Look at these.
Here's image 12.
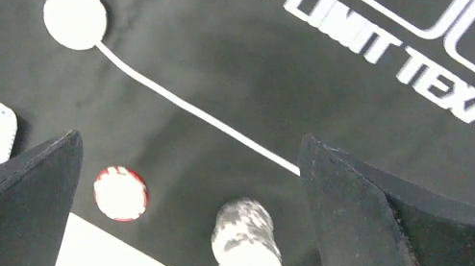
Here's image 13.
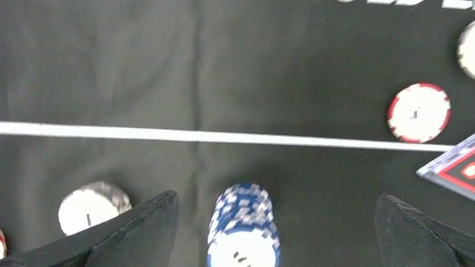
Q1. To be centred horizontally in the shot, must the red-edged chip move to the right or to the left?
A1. left

